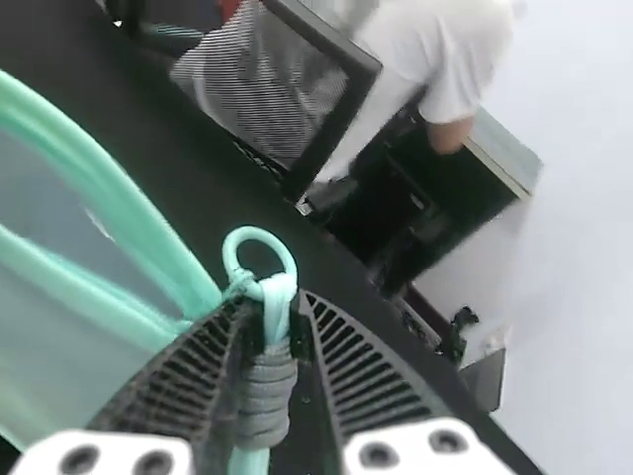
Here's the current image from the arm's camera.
> depth of point (466, 415)
In cm, please.
48.3 centimeters
> From where this photo was taken, how far away is point (144, 116) in cm?
51.0 centimeters
> Looking at this photo, would you say point (119, 321) is nearer to the camera than point (382, 310)? (yes/no)
Yes
> I need to know: is point (43, 116) nearer the camera than point (219, 446) is? (yes/no)
No
> Estimate the true distance between point (119, 321) and point (466, 415). In cm, please.
44.1 centimeters
> what is distance of point (417, 408) to the camera
In cm, please.
8.2 centimeters
